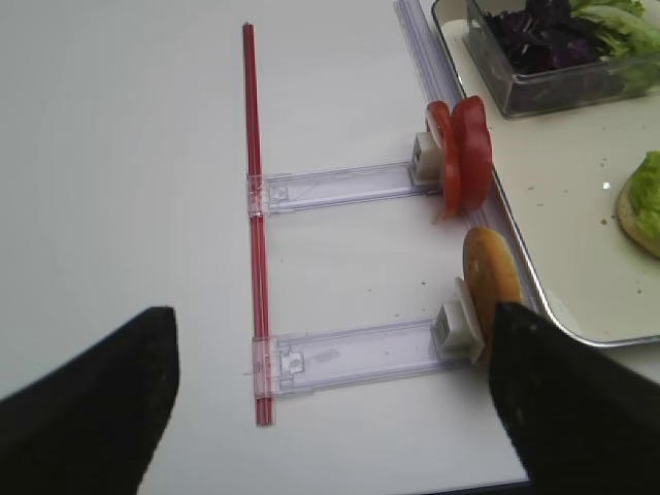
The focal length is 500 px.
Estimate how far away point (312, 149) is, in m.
0.432
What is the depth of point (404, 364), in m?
0.326
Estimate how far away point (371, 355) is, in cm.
33.0
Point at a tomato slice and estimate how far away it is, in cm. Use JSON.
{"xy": [438, 119], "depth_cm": 36.6}
